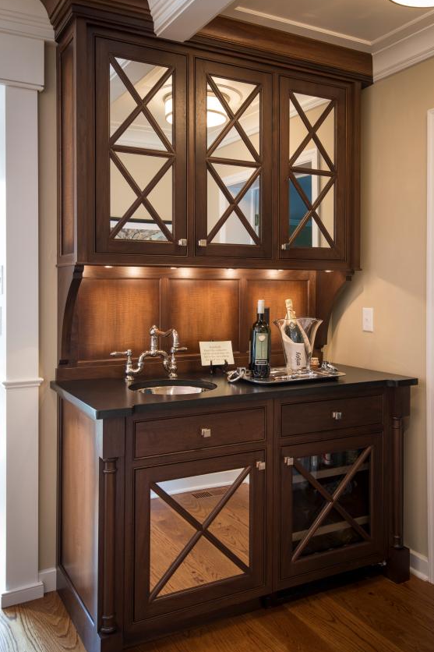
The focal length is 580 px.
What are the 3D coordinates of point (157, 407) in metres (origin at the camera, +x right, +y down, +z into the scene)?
(-0.21, 0.29, 2.08)

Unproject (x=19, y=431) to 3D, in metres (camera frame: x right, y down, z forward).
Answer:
(-0.84, 0.45, 2.46)

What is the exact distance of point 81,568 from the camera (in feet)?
7.30

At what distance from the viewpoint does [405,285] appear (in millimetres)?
2785

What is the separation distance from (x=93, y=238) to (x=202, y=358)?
835 mm

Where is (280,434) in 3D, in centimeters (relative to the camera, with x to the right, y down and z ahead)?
(26, 45, 239)

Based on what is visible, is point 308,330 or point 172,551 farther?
point 308,330

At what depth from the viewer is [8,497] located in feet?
8.03

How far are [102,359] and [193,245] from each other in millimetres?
667

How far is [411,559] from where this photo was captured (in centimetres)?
275

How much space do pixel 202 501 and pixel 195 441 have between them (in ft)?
0.76

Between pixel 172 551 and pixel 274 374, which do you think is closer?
pixel 172 551

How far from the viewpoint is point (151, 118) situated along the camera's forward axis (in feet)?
7.81

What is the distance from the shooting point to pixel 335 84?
2.84m

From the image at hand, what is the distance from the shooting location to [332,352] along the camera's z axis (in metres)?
3.26

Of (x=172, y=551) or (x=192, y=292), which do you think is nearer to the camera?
(x=172, y=551)

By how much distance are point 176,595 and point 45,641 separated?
0.53 m

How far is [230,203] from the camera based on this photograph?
2.57m

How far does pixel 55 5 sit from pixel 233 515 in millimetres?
2109

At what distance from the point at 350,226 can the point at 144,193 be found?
1.12 m

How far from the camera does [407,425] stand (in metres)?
2.80
